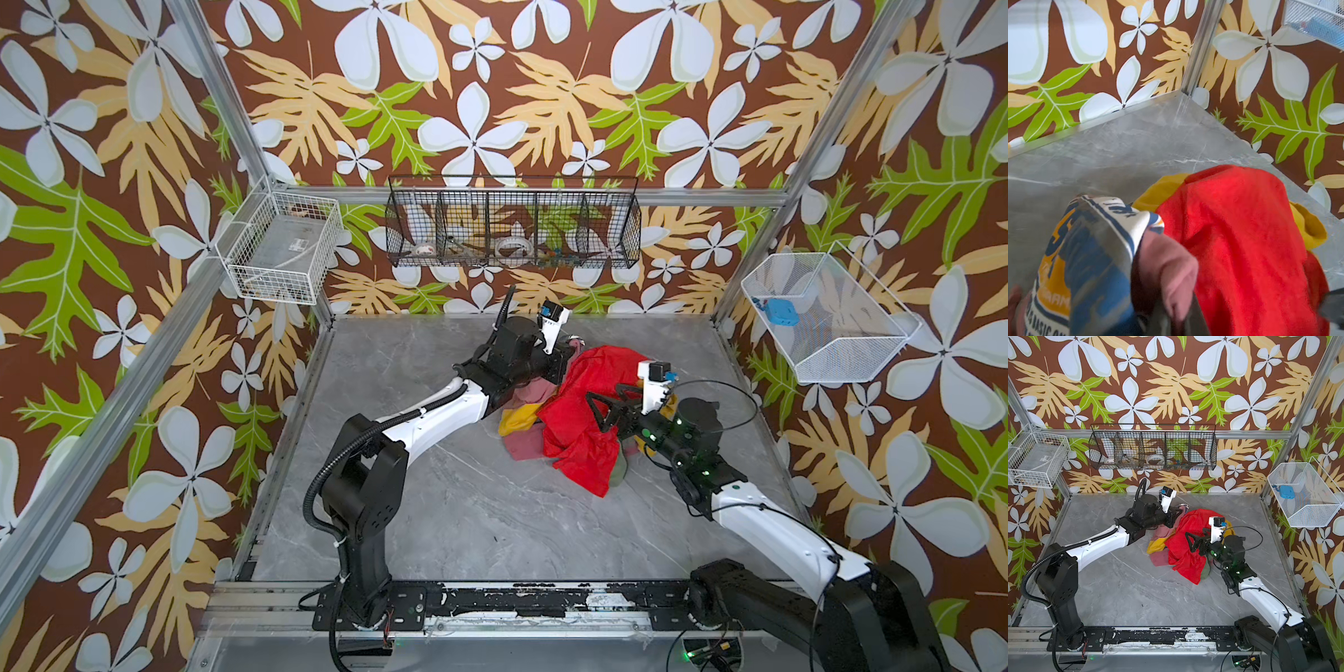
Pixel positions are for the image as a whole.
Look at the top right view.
sensor-to-point at <1303, 223> distance	27 centimetres
nearer item, the point at <1051, 76> vs the point at <1127, 145>	The point at <1051, 76>
farther from lens, the point at <1315, 66> or the point at <1197, 320>	The point at <1315, 66>
nearest pick (the point at <1311, 69>, the point at <1217, 292>)	The point at <1217, 292>
